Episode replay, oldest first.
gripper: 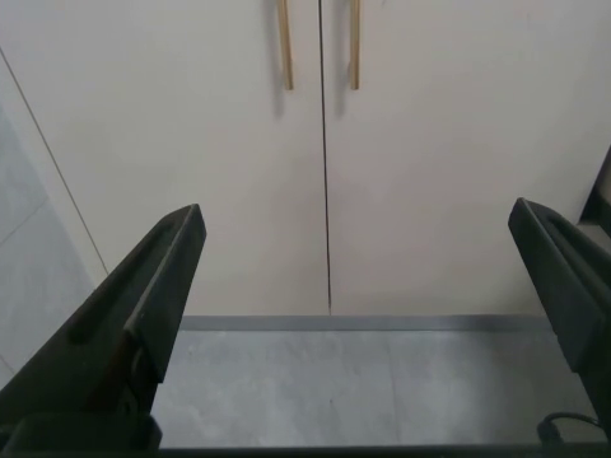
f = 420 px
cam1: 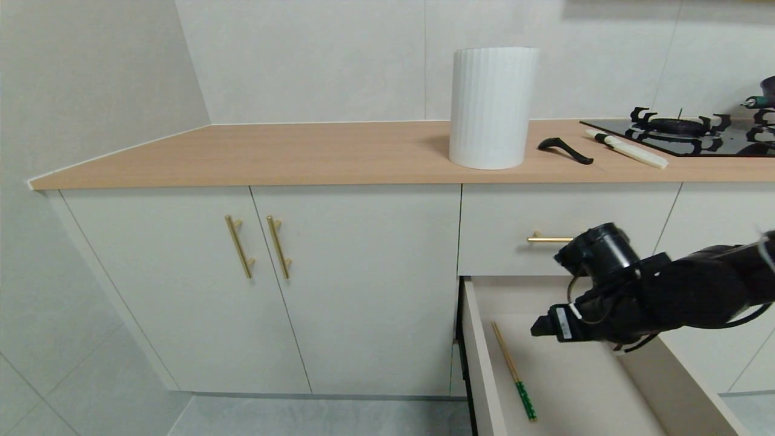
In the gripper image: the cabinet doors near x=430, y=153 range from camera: 579 millimeters
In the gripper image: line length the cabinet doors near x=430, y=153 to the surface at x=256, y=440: 563 millimeters
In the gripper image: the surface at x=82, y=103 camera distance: 571 millimeters
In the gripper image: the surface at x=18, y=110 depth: 583 millimeters
